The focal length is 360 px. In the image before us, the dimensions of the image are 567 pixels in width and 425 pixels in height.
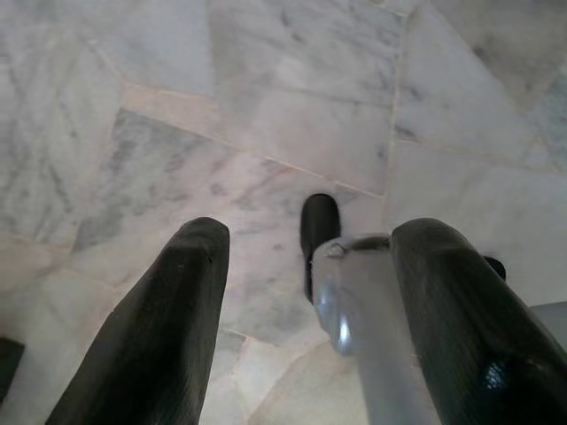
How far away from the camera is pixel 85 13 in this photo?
2.084 ft

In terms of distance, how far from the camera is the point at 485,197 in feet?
2.05

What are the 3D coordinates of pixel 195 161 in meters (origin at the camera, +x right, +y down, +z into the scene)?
(-0.162, -0.088, 0.636)

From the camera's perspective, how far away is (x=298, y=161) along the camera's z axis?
0.63m

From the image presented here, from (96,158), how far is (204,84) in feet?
0.78

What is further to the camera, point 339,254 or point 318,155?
point 318,155

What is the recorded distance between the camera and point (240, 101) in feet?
2.07

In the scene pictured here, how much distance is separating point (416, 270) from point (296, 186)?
21.66 inches

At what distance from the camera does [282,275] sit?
2.079ft

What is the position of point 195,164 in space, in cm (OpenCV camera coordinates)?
(-16.2, -8.3, 63.6)

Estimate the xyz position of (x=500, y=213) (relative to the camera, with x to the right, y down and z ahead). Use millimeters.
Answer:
(374, 5, 624)

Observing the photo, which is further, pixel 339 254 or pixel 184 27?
pixel 184 27

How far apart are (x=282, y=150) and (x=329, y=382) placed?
420 millimetres

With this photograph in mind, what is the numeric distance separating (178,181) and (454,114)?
0.50 m

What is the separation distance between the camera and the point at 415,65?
62.0 cm

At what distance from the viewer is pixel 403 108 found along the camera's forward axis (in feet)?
2.04

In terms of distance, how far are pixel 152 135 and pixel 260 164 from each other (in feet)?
0.66

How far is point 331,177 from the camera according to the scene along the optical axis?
62.8 cm

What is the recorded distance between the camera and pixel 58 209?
0.65 meters

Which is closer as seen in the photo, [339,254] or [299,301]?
[339,254]

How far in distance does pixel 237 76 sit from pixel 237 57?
0.03 meters
